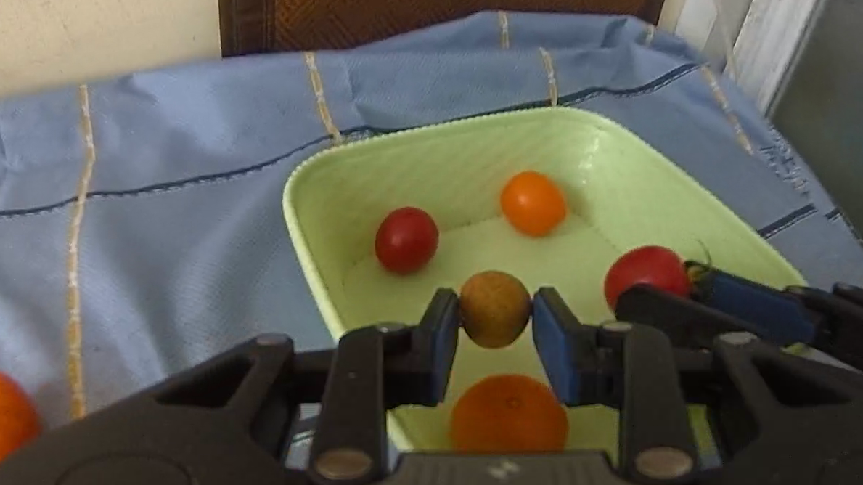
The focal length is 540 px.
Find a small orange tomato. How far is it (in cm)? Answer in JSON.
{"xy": [532, 202], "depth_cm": 26.0}
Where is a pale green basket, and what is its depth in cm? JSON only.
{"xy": [625, 192], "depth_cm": 27.3}
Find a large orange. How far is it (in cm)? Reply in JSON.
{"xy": [508, 412], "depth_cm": 15.8}
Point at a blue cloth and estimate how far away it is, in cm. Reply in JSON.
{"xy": [189, 268], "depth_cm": 21.2}
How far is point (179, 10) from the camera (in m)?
0.295
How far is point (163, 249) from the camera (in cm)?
21.7
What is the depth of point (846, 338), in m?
0.158
